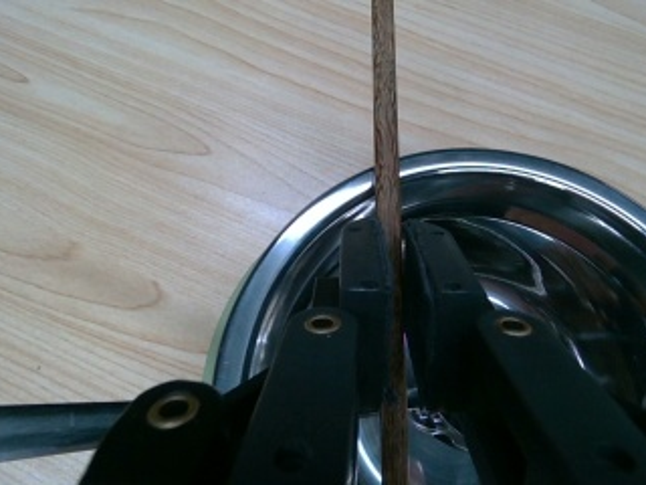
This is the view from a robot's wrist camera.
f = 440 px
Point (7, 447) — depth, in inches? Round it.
About 3 inches.

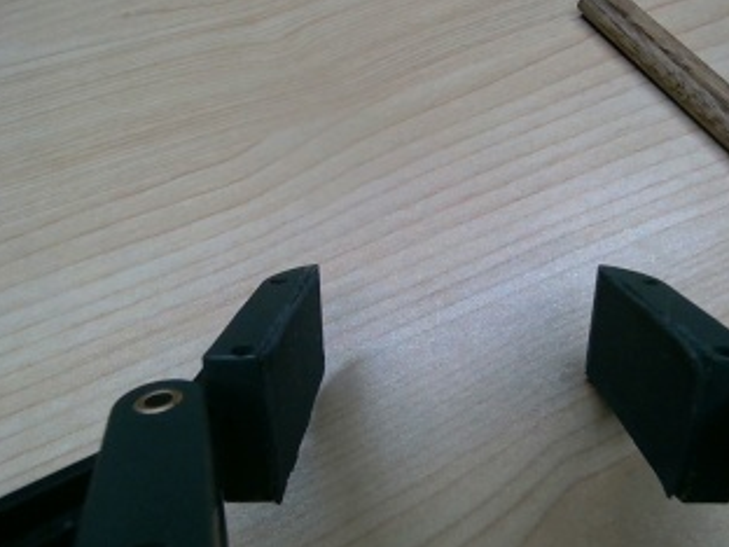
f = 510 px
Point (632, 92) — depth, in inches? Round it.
About 6 inches.

